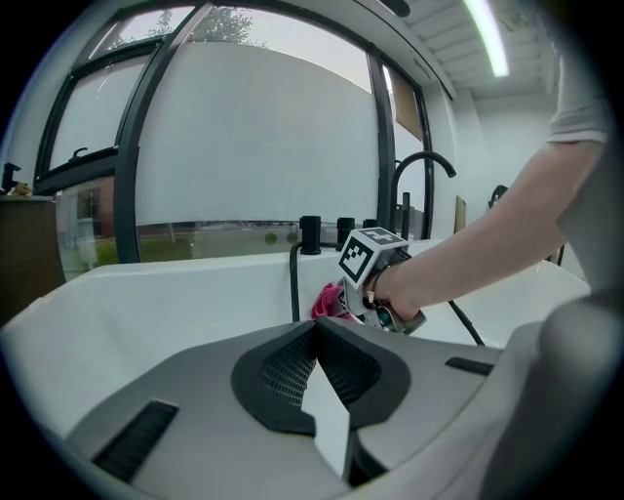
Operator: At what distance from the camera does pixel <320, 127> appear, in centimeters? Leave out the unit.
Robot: 75.8
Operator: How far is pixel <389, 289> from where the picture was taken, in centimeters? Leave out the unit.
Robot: 17.0
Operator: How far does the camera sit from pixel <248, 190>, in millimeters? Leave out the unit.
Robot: 672
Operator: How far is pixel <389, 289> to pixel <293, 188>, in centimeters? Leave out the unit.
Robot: 73.8
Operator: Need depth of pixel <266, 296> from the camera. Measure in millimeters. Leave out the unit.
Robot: 246
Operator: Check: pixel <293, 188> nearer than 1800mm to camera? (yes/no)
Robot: yes
